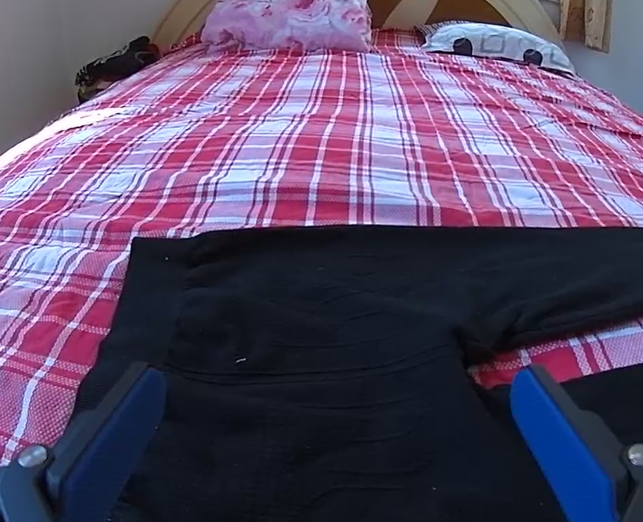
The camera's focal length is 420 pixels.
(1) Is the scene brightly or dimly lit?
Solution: Brightly lit.
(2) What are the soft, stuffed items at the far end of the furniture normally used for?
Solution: They are normally used to support a person's head while resting or sleeping.
(3) i need the depth for the black pants seen at (321, 396)
Solution: 23.9 cm
(4) Does the surface at (288, 316) or the surface at (357, 29) sit farther from the camera?
Solution: the surface at (357, 29)
(5) What's the distance from my viewpoint to the surface at (405, 18)?
Solution: 150.2 cm
(6) What distance separates the pink pillow seen at (291, 15) from the camera?
Solution: 111.9 cm
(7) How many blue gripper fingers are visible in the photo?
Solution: Two.
